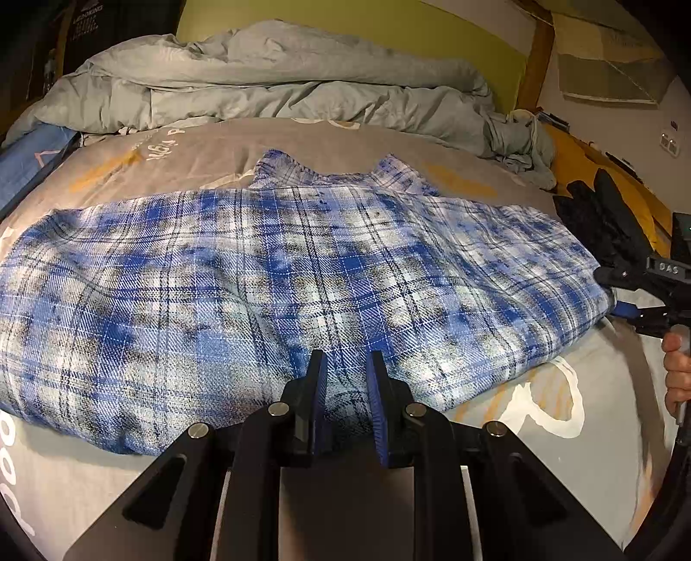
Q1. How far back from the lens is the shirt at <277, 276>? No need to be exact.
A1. 14 cm

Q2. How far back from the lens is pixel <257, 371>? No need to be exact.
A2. 10 cm

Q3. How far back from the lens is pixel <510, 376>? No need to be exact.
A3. 12 cm

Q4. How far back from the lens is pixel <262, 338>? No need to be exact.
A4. 11 cm

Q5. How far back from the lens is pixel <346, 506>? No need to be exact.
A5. 8 cm

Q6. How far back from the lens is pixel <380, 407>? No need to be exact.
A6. 8 cm

